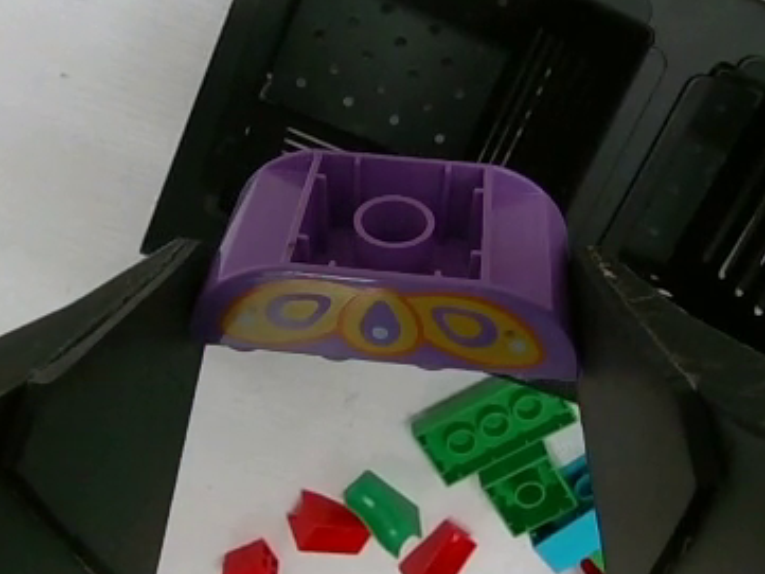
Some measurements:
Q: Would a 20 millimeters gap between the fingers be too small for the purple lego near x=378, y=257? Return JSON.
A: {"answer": true}
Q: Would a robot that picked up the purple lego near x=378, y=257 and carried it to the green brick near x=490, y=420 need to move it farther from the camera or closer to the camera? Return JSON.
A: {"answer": "farther"}
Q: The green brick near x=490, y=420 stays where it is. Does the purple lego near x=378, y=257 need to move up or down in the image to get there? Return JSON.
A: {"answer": "down"}
